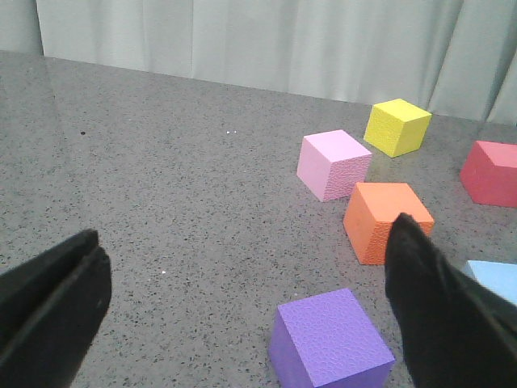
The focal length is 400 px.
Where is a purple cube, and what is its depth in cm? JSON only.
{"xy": [327, 340], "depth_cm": 26.6}
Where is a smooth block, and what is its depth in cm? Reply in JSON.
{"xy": [494, 279], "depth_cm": 32.8}
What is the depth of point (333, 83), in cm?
72.8
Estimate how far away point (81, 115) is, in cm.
59.7
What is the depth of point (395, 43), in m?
0.672
